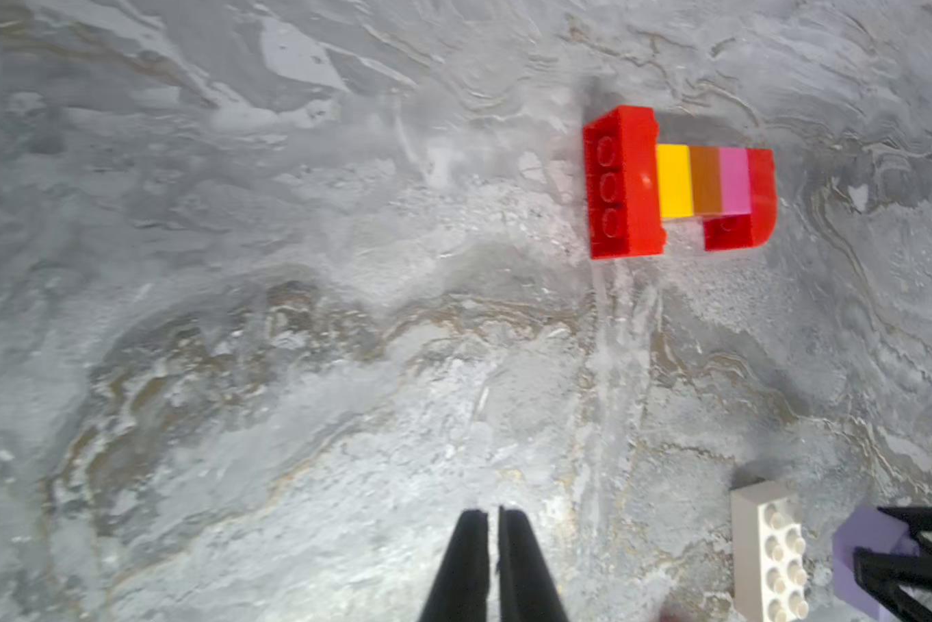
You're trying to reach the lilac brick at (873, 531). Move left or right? Right.
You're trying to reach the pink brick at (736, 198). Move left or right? Right.
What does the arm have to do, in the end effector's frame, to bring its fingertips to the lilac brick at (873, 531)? Right 18.7 centimeters, down 12.0 centimeters and forward 8.7 centimeters.
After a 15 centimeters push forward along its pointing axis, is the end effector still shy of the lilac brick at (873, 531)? No.
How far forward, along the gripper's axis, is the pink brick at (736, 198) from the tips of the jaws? 15.8 centimeters.
